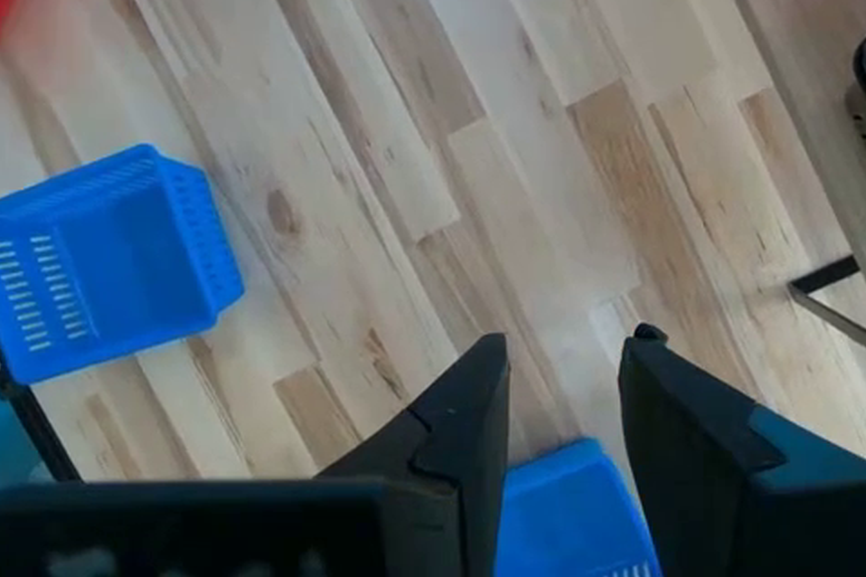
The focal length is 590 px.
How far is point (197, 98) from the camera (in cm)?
38.8
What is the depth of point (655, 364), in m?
0.09
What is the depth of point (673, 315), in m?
0.36
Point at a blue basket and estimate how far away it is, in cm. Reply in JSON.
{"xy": [100, 261], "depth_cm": 41.3}
